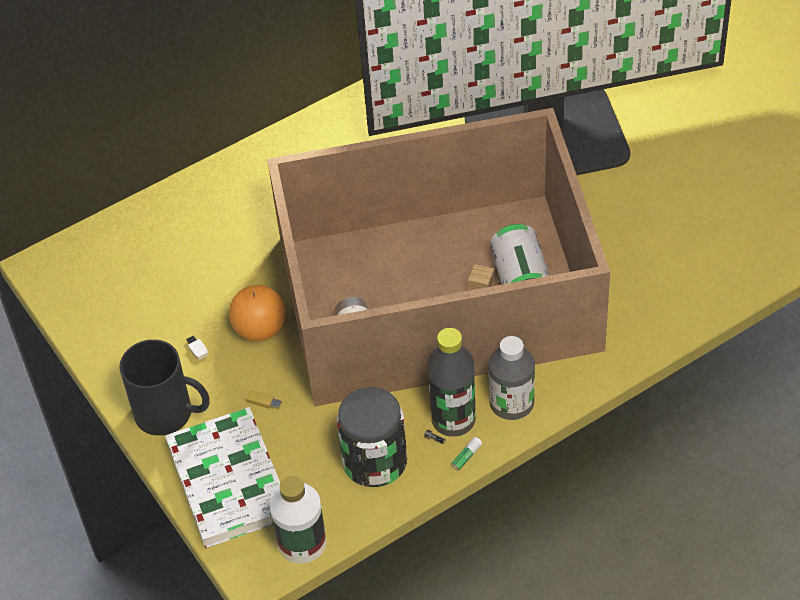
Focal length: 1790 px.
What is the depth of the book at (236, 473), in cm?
228.2
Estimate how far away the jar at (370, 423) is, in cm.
240.5
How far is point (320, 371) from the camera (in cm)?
233.2
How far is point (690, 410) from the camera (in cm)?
337.5
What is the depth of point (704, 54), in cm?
259.9
